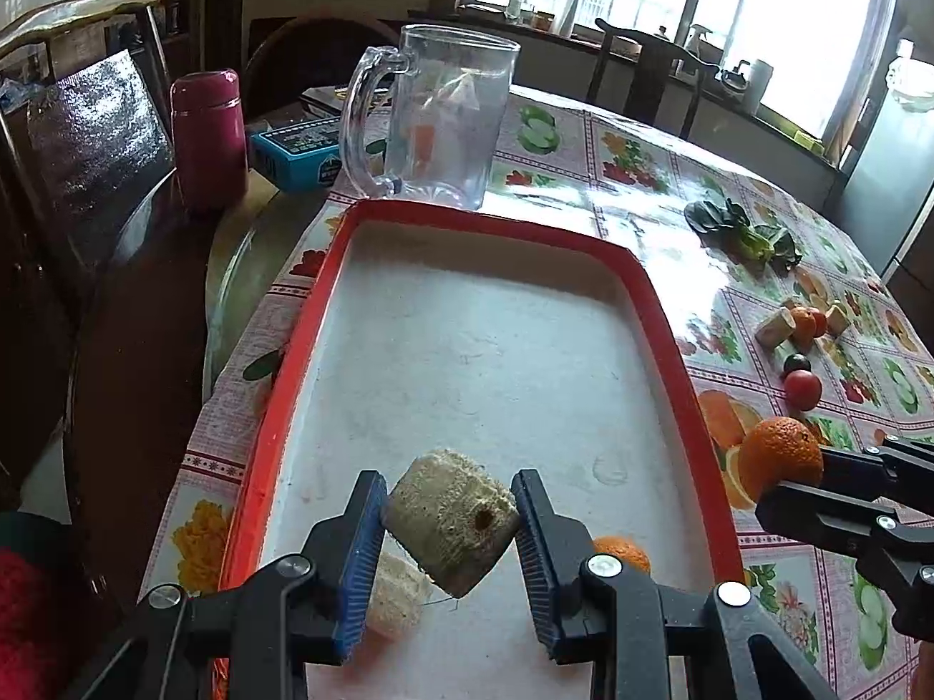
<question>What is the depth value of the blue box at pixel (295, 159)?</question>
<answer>31.1 cm</answer>
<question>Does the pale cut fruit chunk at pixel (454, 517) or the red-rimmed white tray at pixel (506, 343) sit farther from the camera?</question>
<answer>the red-rimmed white tray</answer>
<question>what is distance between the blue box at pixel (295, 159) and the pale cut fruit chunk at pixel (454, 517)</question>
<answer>31.9 cm</answer>
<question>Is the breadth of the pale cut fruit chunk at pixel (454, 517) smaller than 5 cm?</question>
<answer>yes</answer>
